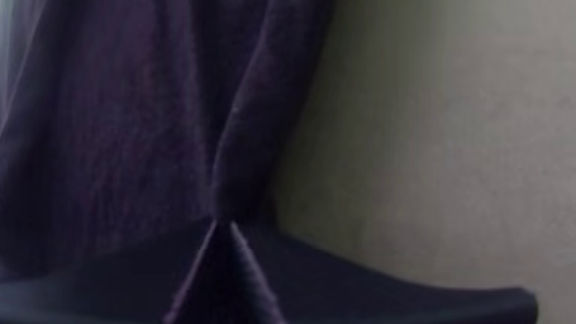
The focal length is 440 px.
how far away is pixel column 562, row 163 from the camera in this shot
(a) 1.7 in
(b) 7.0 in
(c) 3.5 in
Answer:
(c) 3.5 in
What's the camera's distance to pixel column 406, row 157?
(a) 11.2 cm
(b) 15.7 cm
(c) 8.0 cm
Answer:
(a) 11.2 cm
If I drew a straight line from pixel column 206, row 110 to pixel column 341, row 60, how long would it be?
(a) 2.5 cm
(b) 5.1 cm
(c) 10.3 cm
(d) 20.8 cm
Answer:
(b) 5.1 cm
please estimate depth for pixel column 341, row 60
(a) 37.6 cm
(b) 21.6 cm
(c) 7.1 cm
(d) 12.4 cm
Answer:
(d) 12.4 cm
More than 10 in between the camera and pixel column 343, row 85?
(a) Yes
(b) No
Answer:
(b) No
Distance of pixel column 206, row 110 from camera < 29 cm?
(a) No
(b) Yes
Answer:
(b) Yes
